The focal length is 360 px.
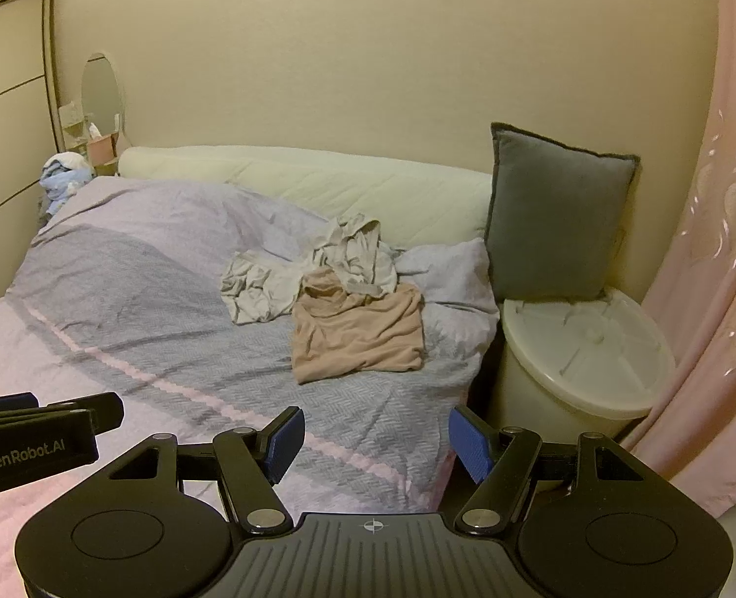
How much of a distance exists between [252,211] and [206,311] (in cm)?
30.8

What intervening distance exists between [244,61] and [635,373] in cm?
133.3

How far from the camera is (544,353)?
26.06 inches

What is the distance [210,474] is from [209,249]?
85.0 centimetres

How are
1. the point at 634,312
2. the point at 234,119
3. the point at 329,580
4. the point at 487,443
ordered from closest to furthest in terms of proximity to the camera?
the point at 329,580 → the point at 487,443 → the point at 634,312 → the point at 234,119

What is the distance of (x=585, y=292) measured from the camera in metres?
0.77

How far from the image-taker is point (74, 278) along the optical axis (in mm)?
726

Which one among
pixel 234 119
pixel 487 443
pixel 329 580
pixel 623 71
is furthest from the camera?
pixel 234 119

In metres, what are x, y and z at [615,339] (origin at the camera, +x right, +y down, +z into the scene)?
(0.582, 0.087, 0.692)

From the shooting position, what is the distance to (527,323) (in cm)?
72.7

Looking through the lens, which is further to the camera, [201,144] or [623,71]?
[201,144]

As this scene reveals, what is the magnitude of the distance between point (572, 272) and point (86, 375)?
1132 mm

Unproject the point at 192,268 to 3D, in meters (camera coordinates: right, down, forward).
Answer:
(-0.424, -0.078, 0.789)

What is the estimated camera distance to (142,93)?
43.10 inches

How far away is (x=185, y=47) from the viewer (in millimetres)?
907

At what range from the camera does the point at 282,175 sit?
0.95 metres

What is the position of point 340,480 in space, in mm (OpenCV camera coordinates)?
(-42, 270, 483)

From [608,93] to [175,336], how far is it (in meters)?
1.10

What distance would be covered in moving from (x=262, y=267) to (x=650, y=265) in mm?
1012

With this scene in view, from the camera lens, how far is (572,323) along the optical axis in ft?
2.40

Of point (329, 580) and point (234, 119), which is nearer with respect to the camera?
point (329, 580)

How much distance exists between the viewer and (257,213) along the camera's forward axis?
91.2 centimetres

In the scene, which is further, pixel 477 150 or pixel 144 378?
pixel 477 150
